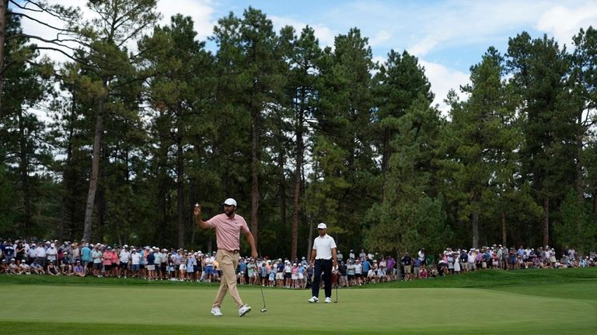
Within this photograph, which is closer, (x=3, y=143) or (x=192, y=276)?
(x=192, y=276)

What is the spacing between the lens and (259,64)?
54.0 meters

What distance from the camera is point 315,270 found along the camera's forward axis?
16594mm

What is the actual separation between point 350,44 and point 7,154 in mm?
32933

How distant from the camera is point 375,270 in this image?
44844 millimetres

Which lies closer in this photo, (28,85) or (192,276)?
(192,276)

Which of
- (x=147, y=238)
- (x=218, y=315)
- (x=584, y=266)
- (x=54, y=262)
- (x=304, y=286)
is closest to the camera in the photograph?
(x=218, y=315)

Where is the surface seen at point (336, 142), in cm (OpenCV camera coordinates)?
(346, -228, 6347)

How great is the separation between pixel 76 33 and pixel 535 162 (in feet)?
163

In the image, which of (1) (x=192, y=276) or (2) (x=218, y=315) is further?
(1) (x=192, y=276)

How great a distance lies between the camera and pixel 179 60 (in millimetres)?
43750

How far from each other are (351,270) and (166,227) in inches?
927

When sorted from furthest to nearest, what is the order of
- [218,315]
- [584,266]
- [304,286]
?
[584,266], [304,286], [218,315]

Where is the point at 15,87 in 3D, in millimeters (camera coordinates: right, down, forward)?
(-21236, -6001, 51812)

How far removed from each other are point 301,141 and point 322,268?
44.0 meters

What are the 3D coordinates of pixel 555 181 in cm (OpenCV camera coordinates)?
(2464, 134, 6631)

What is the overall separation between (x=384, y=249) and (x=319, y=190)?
13.0 m

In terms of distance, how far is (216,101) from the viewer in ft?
172

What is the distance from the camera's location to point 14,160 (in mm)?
57500

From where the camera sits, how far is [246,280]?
41.0m

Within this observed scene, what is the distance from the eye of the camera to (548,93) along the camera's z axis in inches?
2645

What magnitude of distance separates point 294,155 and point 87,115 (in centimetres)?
1816

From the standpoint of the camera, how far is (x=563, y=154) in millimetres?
65688
